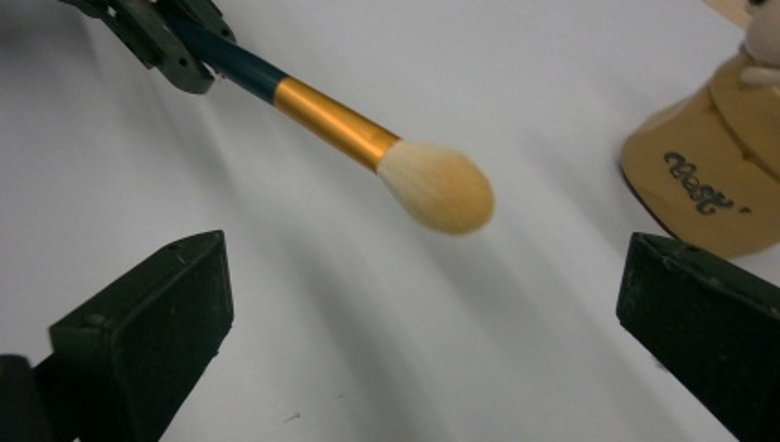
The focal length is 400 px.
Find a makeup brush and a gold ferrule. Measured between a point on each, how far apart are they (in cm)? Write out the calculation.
Makeup brush: pixel (435, 179), depth: about 11.6 cm
Gold ferrule: pixel (359, 137), depth: about 12.7 cm
Difference across the image: about 2.7 cm
Depth difference = 12.7 - 11.6 = 1.1 cm
Distance = sqrt(difference across the image^2 + depth difference^2) = sqrt(2.7^2 + 1.1^2) = 2.9 cm
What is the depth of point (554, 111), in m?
0.23
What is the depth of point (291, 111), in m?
0.13
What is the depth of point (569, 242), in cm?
19.6
